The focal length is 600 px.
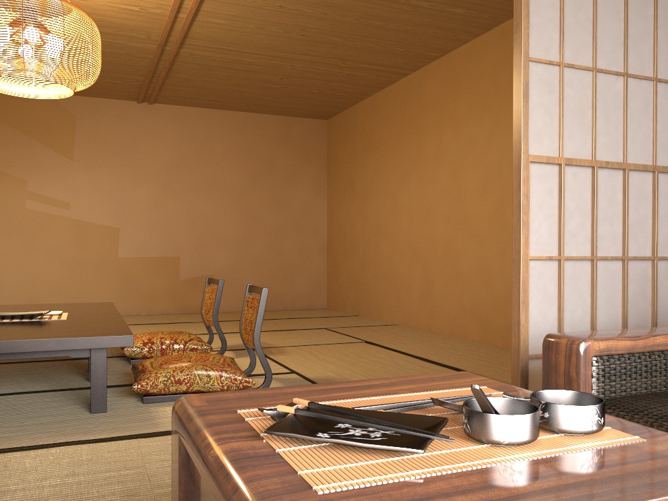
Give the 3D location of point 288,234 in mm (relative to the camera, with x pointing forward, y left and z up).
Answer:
(7717, 583, 199)

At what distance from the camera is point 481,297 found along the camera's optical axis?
15.9 ft

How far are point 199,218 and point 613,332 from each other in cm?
631

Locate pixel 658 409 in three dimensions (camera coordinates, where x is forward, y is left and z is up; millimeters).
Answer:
(1173, -638, -313)

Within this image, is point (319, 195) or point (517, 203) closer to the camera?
point (517, 203)

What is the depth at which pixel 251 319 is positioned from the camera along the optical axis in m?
3.27

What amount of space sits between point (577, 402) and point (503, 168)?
4074 mm

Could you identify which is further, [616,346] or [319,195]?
[319,195]

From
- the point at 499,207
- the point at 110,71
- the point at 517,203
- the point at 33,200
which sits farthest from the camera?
the point at 33,200

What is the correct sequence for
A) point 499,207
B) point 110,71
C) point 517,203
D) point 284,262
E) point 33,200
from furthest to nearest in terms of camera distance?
point 284,262, point 33,200, point 110,71, point 499,207, point 517,203

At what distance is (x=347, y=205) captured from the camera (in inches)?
288

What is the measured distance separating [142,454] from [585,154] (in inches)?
110

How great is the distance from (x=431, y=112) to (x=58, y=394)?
3990 millimetres

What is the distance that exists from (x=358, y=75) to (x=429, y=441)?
571 cm

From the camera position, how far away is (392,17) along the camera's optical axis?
4.52 metres

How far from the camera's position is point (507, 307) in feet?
14.9

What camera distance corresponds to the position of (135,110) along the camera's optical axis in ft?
23.0

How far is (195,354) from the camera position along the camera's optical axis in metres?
3.26

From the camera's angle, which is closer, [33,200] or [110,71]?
[110,71]

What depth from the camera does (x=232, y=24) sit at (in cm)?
467

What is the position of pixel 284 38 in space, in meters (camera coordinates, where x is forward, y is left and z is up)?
(4.97, 0.41, 1.75)

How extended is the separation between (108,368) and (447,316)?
2891 mm

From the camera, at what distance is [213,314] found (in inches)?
159
